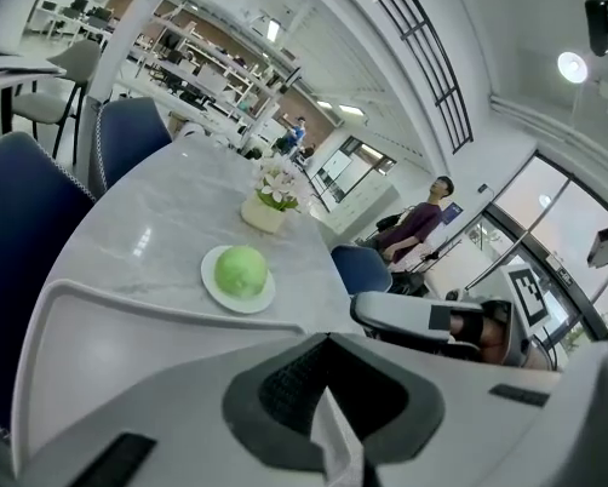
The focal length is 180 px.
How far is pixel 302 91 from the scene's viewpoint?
490.4cm

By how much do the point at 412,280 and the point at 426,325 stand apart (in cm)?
326.5

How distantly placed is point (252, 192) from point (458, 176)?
4151 mm

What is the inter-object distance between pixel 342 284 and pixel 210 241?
45.2 cm

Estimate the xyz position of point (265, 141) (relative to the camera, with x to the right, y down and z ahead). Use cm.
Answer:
(-107.0, -276.0, 459.1)

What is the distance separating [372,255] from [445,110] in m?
3.47

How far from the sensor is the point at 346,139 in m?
5.84

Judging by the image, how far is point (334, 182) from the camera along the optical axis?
5371 mm

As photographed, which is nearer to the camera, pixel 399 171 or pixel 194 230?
pixel 194 230

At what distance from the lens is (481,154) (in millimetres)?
2533

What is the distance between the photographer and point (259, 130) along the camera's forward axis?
4.39 meters

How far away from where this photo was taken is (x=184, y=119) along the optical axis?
179.7 cm

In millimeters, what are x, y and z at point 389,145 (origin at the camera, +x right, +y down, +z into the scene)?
(2336, -2758, 4436)

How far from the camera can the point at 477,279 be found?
2.35 meters

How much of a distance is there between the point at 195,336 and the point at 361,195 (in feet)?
14.31

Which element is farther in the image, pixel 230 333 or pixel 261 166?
pixel 261 166

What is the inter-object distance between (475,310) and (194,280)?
37.7 cm

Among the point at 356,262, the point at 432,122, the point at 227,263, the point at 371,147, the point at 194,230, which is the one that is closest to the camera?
the point at 227,263

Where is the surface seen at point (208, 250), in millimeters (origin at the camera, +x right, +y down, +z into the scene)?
(-197, 13, 362)

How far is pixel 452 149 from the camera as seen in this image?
2.86 meters

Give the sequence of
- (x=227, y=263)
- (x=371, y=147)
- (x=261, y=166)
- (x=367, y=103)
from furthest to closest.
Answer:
1. (x=371, y=147)
2. (x=367, y=103)
3. (x=261, y=166)
4. (x=227, y=263)

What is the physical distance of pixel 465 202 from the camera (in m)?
2.67

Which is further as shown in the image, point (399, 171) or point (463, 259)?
point (399, 171)
